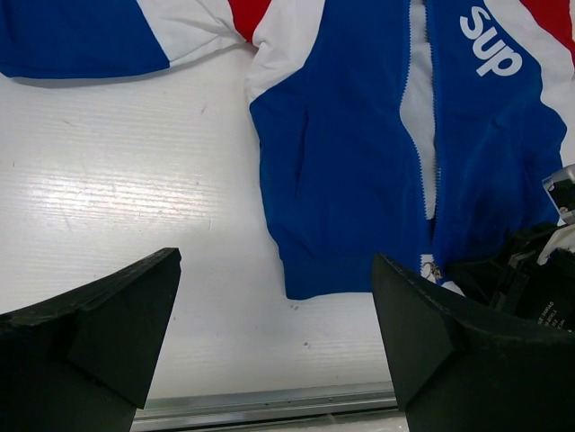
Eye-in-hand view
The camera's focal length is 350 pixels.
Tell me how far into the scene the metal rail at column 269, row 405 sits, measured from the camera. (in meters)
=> 0.346 m
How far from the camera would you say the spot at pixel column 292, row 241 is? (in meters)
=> 0.344 m
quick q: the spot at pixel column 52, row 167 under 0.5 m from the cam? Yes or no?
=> Yes
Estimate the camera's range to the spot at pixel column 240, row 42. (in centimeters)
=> 33.9 cm
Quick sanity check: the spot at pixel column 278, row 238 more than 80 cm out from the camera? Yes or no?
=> No
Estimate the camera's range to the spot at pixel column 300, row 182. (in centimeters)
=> 34.5 cm
